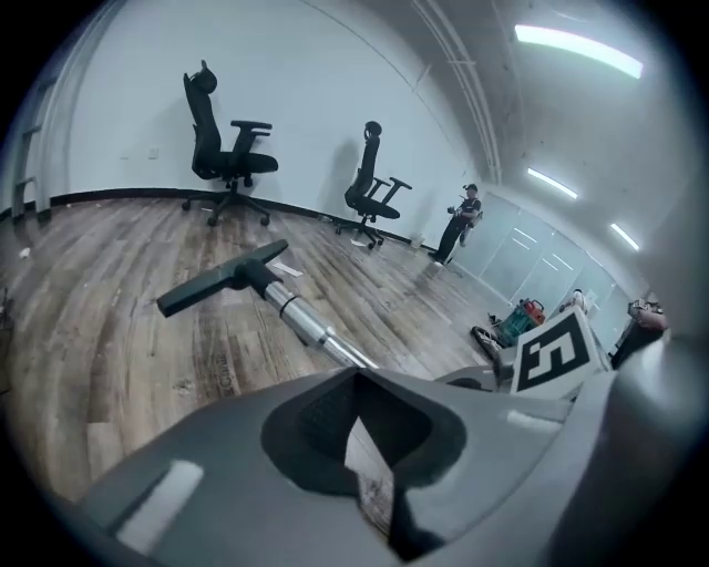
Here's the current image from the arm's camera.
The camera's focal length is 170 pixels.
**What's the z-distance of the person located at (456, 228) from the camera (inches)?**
110.3 inches

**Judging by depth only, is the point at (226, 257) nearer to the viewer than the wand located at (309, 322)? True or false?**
false

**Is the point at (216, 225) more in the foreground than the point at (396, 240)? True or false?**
true

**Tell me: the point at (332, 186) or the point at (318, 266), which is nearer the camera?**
the point at (318, 266)

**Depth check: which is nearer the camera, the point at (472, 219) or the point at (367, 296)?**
the point at (367, 296)

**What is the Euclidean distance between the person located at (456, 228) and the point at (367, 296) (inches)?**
112.8 inches

